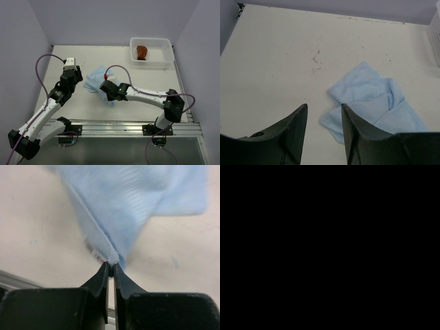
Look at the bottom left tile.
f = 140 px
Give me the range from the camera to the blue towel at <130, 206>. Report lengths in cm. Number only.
23.6
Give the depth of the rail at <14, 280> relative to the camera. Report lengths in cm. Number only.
28.6
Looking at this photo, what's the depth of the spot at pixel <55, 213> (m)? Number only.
0.241
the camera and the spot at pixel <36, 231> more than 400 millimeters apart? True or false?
False.
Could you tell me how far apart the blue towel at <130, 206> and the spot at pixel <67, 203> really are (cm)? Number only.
11.0
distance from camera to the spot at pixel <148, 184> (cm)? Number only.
22.7
